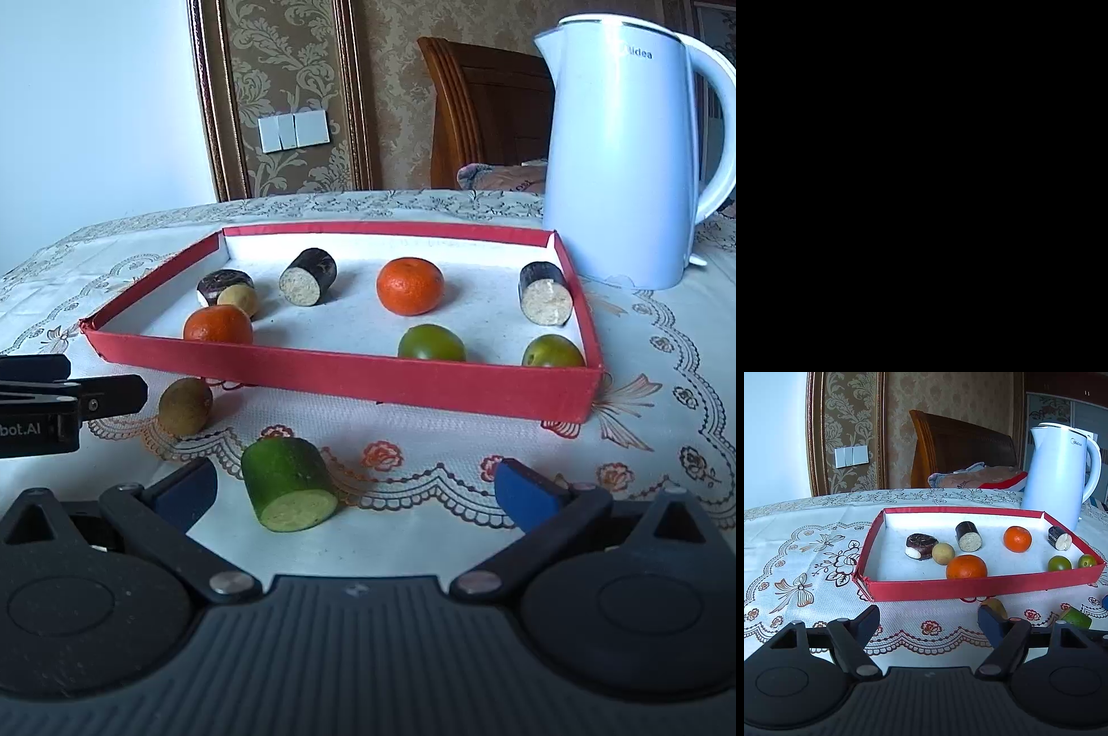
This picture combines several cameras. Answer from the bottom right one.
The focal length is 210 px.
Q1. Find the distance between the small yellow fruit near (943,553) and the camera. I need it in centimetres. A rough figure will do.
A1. roughly 25 centimetres

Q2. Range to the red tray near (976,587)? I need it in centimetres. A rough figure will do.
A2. roughly 20 centimetres

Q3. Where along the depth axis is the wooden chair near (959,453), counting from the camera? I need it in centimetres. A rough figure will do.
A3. roughly 136 centimetres

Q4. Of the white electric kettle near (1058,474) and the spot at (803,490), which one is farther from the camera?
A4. the spot at (803,490)

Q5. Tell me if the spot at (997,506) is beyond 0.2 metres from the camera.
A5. yep

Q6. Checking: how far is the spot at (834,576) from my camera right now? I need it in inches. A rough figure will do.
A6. roughly 9 inches

